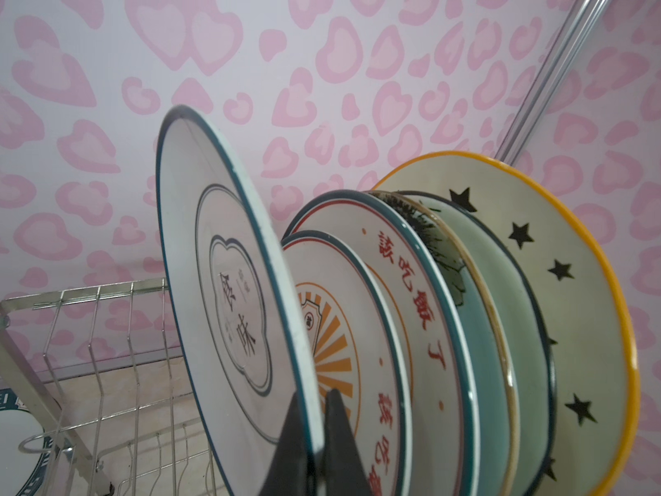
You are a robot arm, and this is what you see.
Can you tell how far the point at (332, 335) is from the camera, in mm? 167
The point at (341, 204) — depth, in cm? 17.0
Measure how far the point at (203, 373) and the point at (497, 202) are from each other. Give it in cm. 21.6
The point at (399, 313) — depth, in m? 0.144
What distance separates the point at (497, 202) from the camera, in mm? 164
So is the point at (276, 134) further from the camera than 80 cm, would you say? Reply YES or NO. NO
